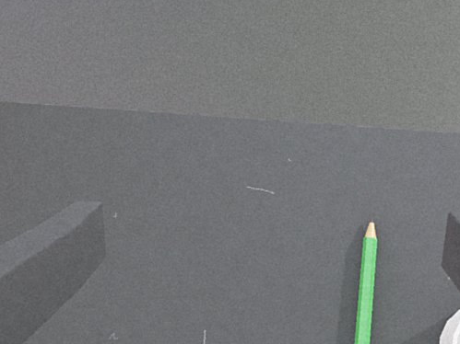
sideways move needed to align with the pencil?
Roughly 6.9 centimeters to the right for the pencil.
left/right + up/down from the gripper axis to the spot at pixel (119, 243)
15.6 centimeters to the left and 13.8 centimeters down to line up with the spot at pixel (119, 243).
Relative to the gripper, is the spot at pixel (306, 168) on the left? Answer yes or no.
no
